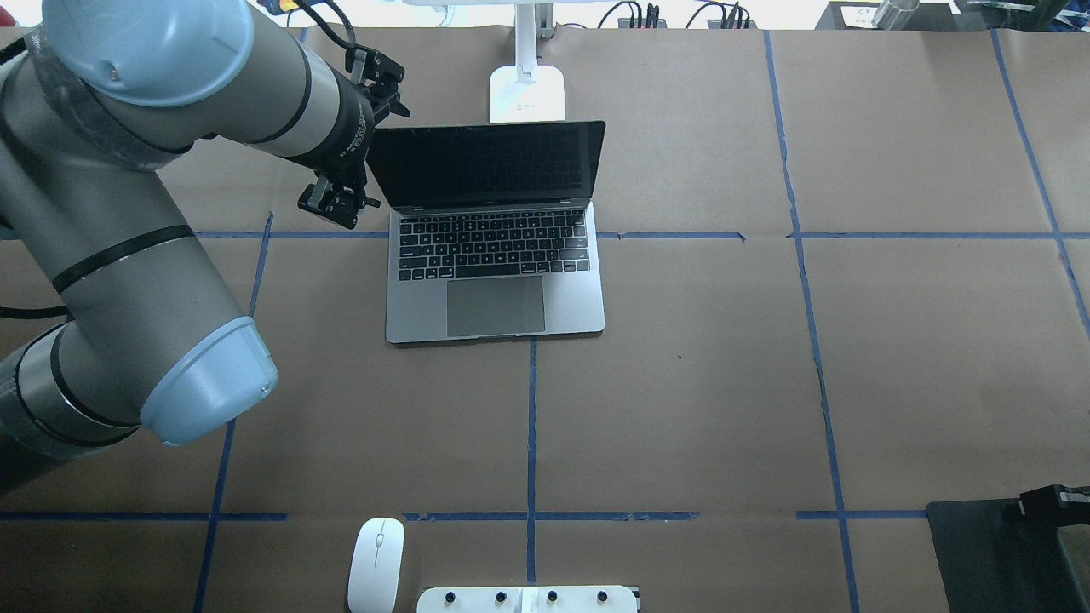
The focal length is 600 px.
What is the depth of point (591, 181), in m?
0.901
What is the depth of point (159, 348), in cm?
31.7
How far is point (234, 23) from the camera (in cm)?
29.1
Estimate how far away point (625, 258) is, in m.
0.886
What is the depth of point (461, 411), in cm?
80.0
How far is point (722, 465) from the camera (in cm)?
78.4
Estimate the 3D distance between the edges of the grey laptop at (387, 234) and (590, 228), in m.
0.303
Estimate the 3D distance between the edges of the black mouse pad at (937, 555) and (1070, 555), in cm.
16.0
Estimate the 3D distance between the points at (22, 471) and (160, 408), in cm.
12.9
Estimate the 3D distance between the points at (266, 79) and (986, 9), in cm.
139.9
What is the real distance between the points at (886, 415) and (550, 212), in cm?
54.7
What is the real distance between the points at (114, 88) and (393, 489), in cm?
59.7
